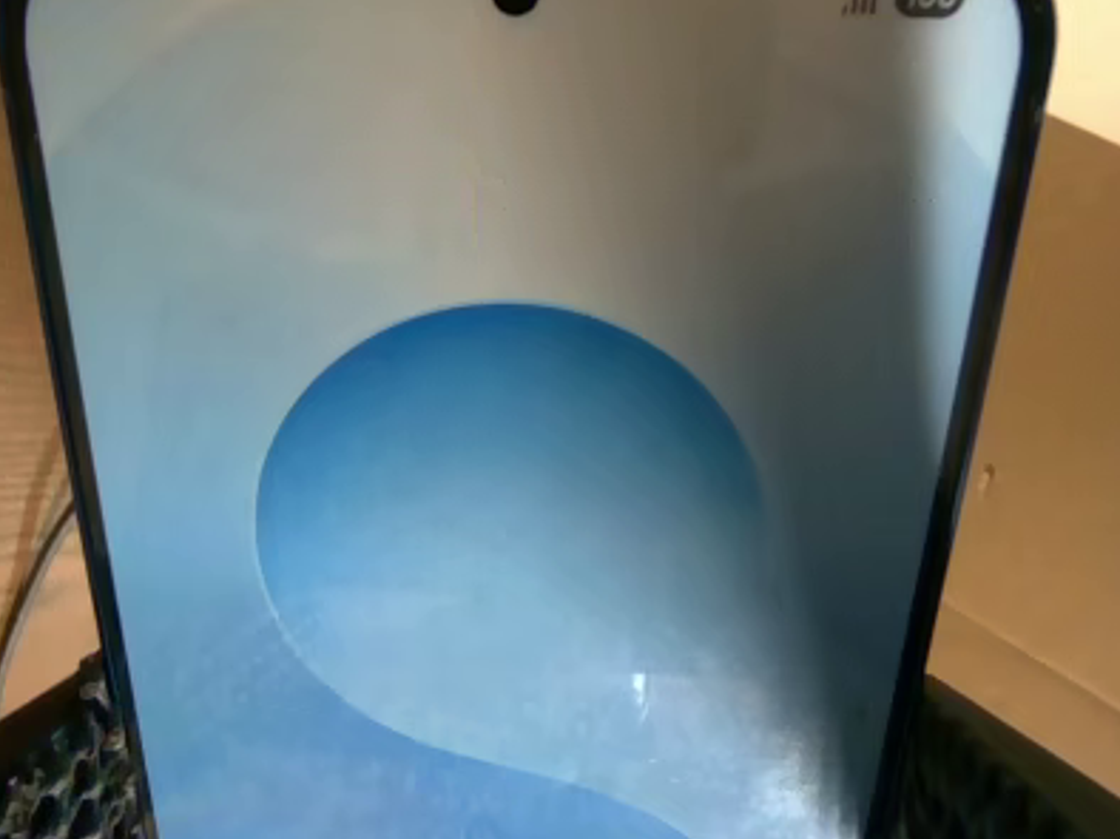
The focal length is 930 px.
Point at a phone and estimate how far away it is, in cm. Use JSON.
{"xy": [521, 191], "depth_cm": 6.8}
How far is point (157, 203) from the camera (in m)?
0.069
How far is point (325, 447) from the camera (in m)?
0.076
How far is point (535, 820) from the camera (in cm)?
8.9
